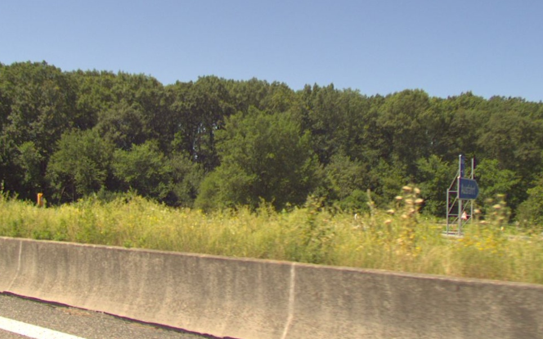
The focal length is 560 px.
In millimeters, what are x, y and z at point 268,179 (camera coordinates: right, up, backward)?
(-347, -910, -51548)

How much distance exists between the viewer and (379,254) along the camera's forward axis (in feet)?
17.1

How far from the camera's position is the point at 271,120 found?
167 feet

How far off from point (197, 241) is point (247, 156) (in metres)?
43.6

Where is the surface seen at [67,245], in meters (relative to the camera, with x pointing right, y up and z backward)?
(-2.63, -0.95, -6.93)

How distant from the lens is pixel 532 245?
5625mm

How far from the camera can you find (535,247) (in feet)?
18.6

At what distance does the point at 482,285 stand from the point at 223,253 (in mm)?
2630

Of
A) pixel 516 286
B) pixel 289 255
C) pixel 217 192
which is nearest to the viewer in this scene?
pixel 516 286

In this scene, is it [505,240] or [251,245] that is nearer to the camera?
[505,240]

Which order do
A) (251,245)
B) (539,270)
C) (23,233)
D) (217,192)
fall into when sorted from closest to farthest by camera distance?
(539,270)
(251,245)
(23,233)
(217,192)

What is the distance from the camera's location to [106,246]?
6639 millimetres

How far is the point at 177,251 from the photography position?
21.7 ft

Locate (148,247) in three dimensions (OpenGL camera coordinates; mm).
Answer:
(-1489, -910, -6656)

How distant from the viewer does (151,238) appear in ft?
24.0

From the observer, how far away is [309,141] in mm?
68843

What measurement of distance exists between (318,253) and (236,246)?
4.56ft

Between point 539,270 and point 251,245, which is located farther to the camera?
point 251,245

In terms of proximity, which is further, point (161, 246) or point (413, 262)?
point (161, 246)

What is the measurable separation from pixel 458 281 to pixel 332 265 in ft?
3.79

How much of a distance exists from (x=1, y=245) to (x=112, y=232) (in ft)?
6.23

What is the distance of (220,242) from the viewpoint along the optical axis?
6355 mm

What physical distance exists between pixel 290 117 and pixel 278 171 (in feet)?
17.9
